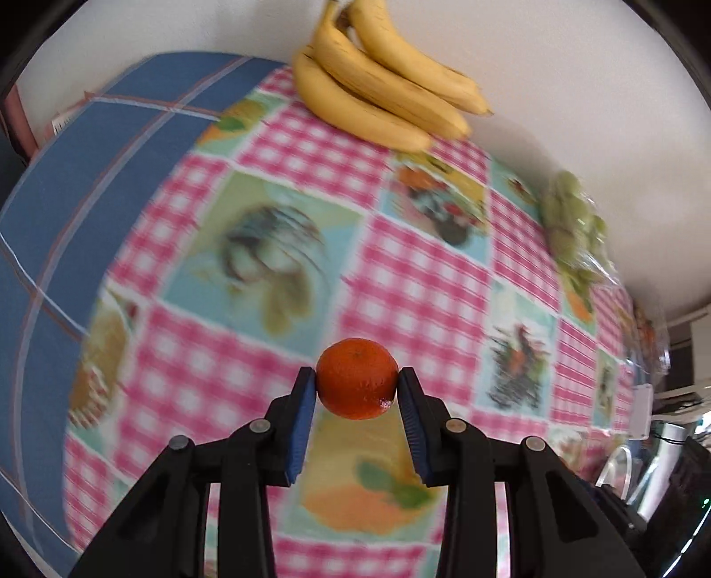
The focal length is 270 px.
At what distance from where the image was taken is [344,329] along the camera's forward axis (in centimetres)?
18.0

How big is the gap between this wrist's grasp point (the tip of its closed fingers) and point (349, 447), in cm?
6.5

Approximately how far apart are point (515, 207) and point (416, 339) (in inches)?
9.26

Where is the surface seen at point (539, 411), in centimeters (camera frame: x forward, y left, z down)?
(21.6, -18.8, 10.7)

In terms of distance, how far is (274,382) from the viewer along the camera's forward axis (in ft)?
0.518

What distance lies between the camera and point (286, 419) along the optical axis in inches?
3.11

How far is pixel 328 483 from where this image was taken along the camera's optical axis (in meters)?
0.150

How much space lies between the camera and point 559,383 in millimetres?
234

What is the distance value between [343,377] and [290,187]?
154mm

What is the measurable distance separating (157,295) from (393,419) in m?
0.180

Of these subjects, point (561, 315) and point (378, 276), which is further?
point (561, 315)

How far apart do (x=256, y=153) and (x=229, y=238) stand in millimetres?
85

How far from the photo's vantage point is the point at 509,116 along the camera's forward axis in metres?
0.246

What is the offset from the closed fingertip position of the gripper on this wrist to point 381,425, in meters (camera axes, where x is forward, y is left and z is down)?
(0.040, -0.018, 0.046)

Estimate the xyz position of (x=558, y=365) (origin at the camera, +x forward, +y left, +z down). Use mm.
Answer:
(239, -229, 67)

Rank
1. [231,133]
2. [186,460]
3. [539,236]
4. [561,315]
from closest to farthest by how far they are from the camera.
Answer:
[186,460]
[231,133]
[561,315]
[539,236]

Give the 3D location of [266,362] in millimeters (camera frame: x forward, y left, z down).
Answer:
(160, 54, 35)

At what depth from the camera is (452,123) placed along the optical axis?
0.200 m

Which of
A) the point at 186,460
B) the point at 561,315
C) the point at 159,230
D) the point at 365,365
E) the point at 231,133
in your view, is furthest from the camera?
the point at 561,315

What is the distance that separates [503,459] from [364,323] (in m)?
0.133

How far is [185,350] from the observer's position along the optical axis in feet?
0.477

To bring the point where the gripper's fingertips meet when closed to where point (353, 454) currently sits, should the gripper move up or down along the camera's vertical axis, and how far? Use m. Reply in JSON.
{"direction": "down", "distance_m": 0.063}

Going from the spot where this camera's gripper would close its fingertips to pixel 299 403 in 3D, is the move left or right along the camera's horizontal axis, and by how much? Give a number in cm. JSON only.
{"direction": "left", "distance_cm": 1.9}

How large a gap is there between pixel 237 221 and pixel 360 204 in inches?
3.78

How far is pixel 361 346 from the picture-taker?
0.393 ft

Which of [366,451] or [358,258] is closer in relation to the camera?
[366,451]

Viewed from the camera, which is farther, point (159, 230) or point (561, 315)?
point (561, 315)
